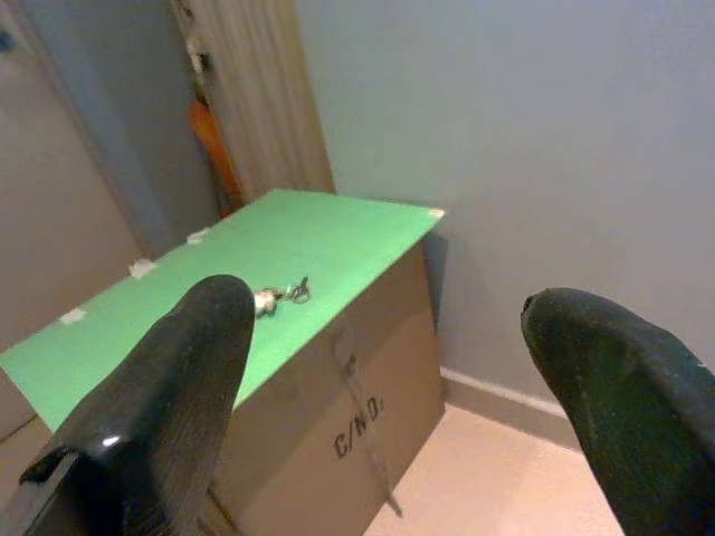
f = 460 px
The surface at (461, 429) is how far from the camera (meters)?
Depth: 0.955 meters.
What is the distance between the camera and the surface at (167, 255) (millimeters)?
About 846 millimeters.
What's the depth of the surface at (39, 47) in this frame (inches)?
Roughly 41.6 inches from the viewpoint.
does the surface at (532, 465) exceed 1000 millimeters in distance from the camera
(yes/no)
No
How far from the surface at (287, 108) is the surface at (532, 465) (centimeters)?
Around 89.3 centimeters, point to point.
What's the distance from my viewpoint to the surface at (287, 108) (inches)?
Estimated at 40.1 inches.
